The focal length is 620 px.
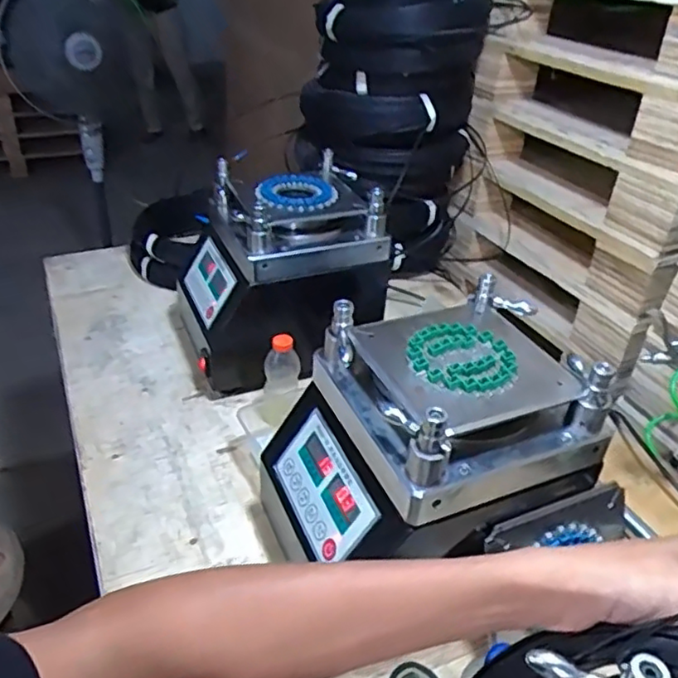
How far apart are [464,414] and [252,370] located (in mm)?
530

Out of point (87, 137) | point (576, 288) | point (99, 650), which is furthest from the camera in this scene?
point (87, 137)

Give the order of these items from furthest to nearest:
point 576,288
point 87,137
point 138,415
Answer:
point 87,137, point 576,288, point 138,415

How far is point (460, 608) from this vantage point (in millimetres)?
351

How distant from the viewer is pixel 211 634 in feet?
1.101

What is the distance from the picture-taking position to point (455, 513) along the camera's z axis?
53.5cm

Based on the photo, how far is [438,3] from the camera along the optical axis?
105.8cm

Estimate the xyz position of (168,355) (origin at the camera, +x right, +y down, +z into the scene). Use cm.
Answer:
(-28.8, 2.9, 105.2)

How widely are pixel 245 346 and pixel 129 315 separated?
0.277 m

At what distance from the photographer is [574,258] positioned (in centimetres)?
116.8

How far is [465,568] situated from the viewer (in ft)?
1.161

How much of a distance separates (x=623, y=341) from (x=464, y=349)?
0.602 metres

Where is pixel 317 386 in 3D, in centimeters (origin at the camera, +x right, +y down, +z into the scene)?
(-2.3, 4.9, 64.5)

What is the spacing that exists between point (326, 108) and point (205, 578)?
1.016 meters

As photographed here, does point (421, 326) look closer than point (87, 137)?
Yes

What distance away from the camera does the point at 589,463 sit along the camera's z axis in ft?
1.957

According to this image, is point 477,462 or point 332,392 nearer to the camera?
point 477,462

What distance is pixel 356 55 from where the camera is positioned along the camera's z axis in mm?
1101

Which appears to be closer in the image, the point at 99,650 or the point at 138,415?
the point at 99,650

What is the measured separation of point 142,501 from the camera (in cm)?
78.5

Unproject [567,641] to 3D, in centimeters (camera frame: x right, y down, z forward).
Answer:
(13.2, 17.6, 36.1)

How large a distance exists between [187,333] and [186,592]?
76.7 cm

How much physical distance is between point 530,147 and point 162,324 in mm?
835
